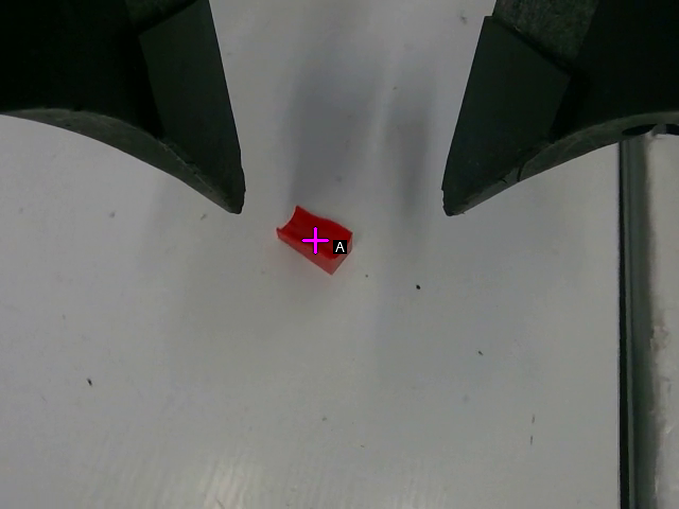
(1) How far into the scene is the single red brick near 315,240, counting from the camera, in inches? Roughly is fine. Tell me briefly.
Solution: Looks like 7 inches.
